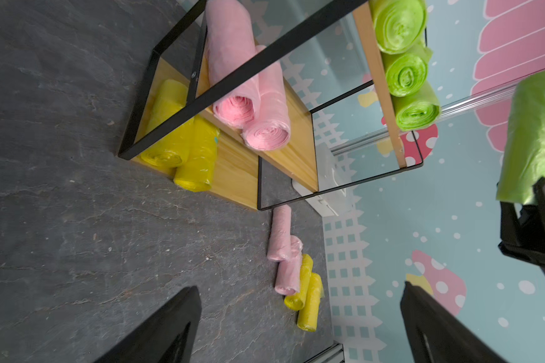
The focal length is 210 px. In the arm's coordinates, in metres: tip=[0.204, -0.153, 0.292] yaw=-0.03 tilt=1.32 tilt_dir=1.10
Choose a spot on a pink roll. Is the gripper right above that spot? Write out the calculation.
Pink roll: at (231, 44)
Spot straight below the gripper: (66, 320)
Gap right in the image ~ -0.039 m, ignoring height (the point only appears right of the landing spot because of the viewpoint)
Gap up in the image ~ 0.220 m
Image right, in the arm's axes = (cos(yaw), sin(yaw)) = (cos(-0.03), sin(-0.03)) = (1.000, -0.030)
Image up, in the arm's axes = (-sin(yaw), cos(yaw)) = (0.030, 1.000)
Move = gap right * image right + gap up * image up = -0.039 * (1.000, -0.030) + 0.220 * (0.030, 1.000) = (-0.032, 0.221) m
Target = tip + move = (0.204, -0.153) + (-0.032, 0.221) = (0.172, 0.068) m
Length of the move = sqrt((-0.032)**2 + 0.221**2) = 0.223 m
Lined up (within 0.02 m)? 0.223 >= 0.02, so no
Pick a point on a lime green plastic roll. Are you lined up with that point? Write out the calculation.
Lime green plastic roll: at (537, 149)
Spot straight below the gripper: (66, 320)
Gap right in the image ~ 0.182 m
Gap up in the image ~ 0.140 m
Image right, in the arm's axes = (cos(yaw), sin(yaw)) = (cos(-0.03), sin(-0.03)) = (1.000, -0.030)
Image up, in the arm's axes = (-sin(yaw), cos(yaw)) = (0.030, 1.000)
Move = gap right * image right + gap up * image up = 0.182 * (1.000, -0.030) + 0.140 * (0.030, 1.000) = (0.186, 0.135) m
Target = tip + move = (0.204, -0.153) + (0.186, 0.135) = (0.390, -0.018) m
Length of the move = sqrt(0.186**2 + 0.135**2) = 0.230 m
Lined up (within 0.02 m)? 0.230 >= 0.02, so no
